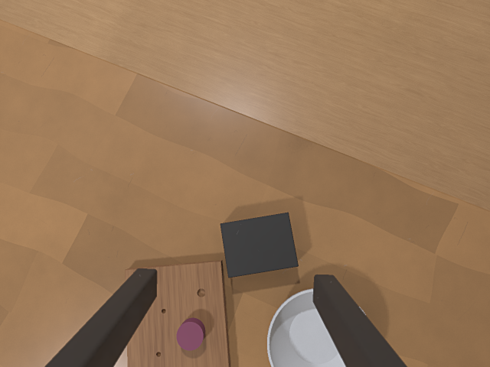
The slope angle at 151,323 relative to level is 0°.
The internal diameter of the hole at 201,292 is 0.9 centimeters.
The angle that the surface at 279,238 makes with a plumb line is 90°.
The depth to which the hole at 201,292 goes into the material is 0.3 centimeters.
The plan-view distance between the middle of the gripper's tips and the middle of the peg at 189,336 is 8.8 centimeters.
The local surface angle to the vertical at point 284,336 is 60°.
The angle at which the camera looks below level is 82°.
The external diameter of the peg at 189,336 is 2.6 centimeters.
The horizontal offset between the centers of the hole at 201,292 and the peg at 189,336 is 3.8 centimeters.
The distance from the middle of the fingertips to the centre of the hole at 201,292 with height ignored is 5.5 centimeters.
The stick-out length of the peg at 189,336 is 1.2 centimeters.
